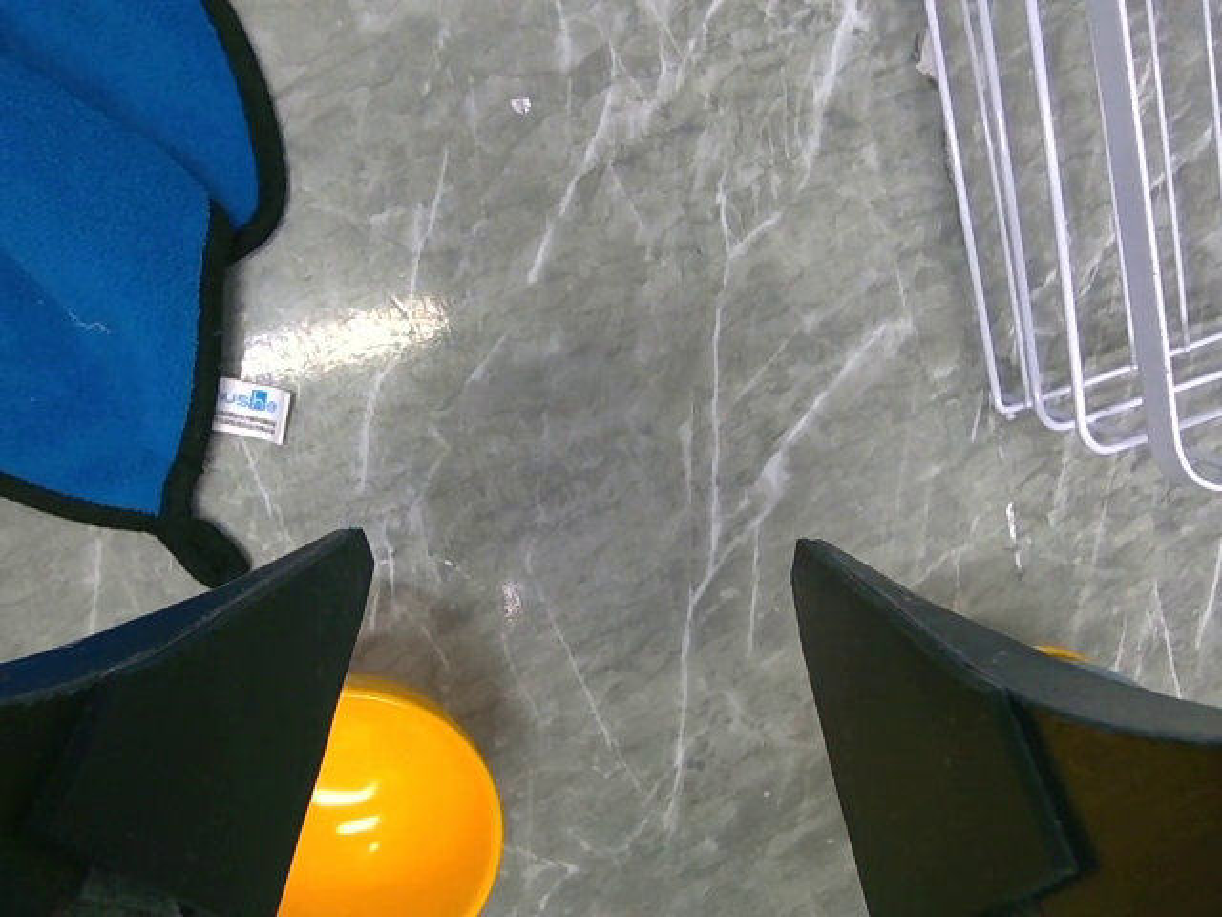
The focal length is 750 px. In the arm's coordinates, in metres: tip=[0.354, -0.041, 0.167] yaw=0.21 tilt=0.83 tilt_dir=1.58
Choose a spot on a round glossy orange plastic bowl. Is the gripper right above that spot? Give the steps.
Round glossy orange plastic bowl: pixel (405, 830)
Going straight down, the gripper lands at: (513, 479)
Offset right in the image ≈ -0.043 m
Offset up in the image ≈ -0.133 m
Image right, in the arm's axes = (cos(yaw), sin(yaw)) = (cos(0.21), sin(0.21)) = (0.978, 0.208)
Image up, in the arm's axes = (-sin(yaw), cos(yaw)) = (-0.208, 0.978)
Move = offset right · image right + offset up · image up = -0.043 · (0.978, 0.208) + (-0.133) · (-0.208, 0.978) = (-0.014, -0.139) m
New position = tip + move = (0.354, -0.041) + (-0.014, -0.139) = (0.340, -0.180) m
Distance to move = √((-0.014)² + (-0.139)²) = 0.140 m
Lined up (within 0.02 m)? 0.140 ≥ 0.02, so no
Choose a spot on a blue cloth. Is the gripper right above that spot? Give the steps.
Blue cloth: pixel (138, 123)
Going straight down, the gripper lands at: (513, 479)
Offset right in the image ≈ -0.127 m
Offset up in the image ≈ 0.122 m
Image right, in the arm's axes = (cos(yaw), sin(yaw)) = (cos(0.21), sin(0.21)) = (0.978, 0.208)
Image up, in the arm's axes = (-sin(yaw), cos(yaw)) = (-0.208, 0.978)
Move = offset right · image right + offset up · image up = -0.127 · (0.978, 0.208) + 0.122 · (-0.208, 0.978) = (-0.150, 0.093) m
New position = tip + move = (0.354, -0.041) + (-0.150, 0.093) = (0.204, 0.052) m
Distance to move = √((-0.150)² + 0.093²) = 0.176 m
Lined up (within 0.02 m)? 0.176 ≥ 0.02, so no
